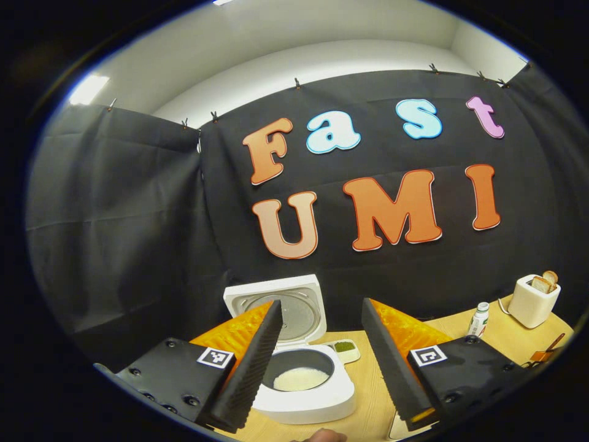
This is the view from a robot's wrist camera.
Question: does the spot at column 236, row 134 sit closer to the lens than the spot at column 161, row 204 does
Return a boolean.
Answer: false

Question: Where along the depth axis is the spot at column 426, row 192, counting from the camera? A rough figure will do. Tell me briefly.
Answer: That's 625 mm.

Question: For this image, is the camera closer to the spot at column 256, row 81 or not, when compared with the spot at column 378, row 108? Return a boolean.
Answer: false

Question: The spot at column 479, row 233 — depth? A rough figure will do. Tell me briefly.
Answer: It's 529 mm away.

